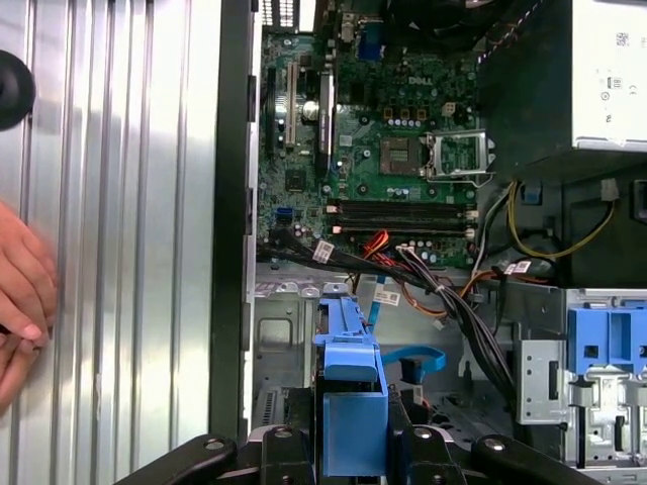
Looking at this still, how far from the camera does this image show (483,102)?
435 millimetres

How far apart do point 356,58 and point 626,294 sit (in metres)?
0.331

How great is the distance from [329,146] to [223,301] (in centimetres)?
17.1

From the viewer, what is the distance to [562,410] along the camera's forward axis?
28.8 centimetres

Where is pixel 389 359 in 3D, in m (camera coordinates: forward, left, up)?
(0.327, -0.056, -0.092)

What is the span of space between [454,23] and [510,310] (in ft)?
0.857

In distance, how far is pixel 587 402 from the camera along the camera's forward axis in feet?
0.935

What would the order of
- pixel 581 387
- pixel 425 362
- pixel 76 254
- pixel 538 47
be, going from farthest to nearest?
pixel 76 254 > pixel 538 47 > pixel 581 387 > pixel 425 362

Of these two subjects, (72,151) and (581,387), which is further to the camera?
(72,151)

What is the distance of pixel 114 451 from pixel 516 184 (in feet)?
1.669

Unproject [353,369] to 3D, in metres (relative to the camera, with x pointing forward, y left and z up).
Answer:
(0.127, -0.010, -0.039)

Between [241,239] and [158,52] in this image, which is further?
[158,52]

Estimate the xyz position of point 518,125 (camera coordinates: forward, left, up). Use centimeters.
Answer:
(37.0, -18.3, 11.2)

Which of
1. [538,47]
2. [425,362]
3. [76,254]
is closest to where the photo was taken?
[425,362]

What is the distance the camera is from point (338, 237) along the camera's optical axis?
41.8 centimetres

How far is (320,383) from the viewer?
134 mm

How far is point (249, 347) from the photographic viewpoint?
0.261 m

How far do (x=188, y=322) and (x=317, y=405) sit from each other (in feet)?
1.056

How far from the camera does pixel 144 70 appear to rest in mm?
426

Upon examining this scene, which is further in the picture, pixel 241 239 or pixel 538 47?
pixel 538 47

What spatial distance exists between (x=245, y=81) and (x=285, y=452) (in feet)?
0.755

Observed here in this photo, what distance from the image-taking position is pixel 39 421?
0.410 metres

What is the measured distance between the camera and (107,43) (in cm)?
42.4
